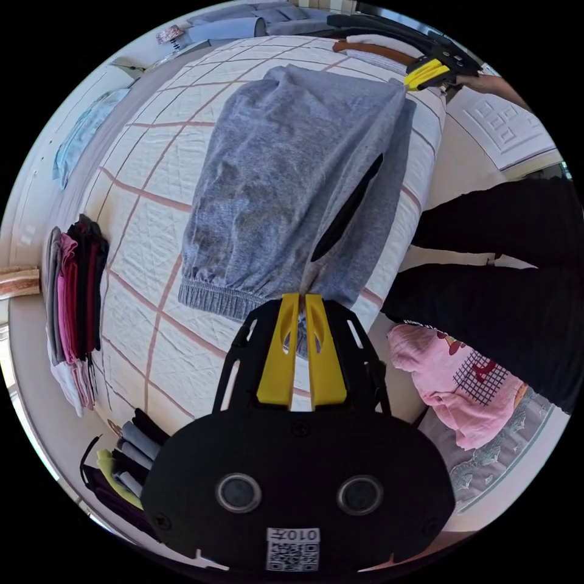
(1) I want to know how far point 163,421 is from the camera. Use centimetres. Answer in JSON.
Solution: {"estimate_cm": 27.5}
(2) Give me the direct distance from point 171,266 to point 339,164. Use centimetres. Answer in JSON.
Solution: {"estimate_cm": 27.8}
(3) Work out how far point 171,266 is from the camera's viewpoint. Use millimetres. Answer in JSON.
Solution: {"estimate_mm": 219}
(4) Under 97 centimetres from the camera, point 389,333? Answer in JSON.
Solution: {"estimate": true}
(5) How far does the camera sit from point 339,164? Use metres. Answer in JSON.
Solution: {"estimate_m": 0.176}
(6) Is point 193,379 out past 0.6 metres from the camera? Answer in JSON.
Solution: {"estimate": false}
